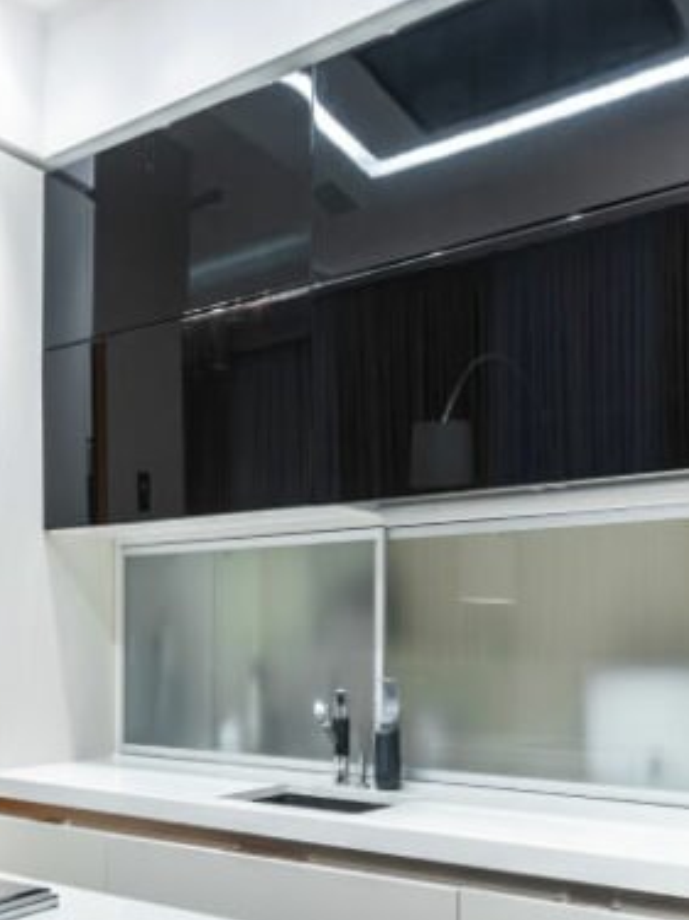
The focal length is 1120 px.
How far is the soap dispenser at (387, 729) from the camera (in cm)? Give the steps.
Edge pixels: (386, 679), (386, 793)
Physical size: about 26.8 cm
Apparent size = 793 - 679 = 114 px
Distance = focal length * physical size / apparent size = 1120 * 26.8 / 114 = 263.3 cm
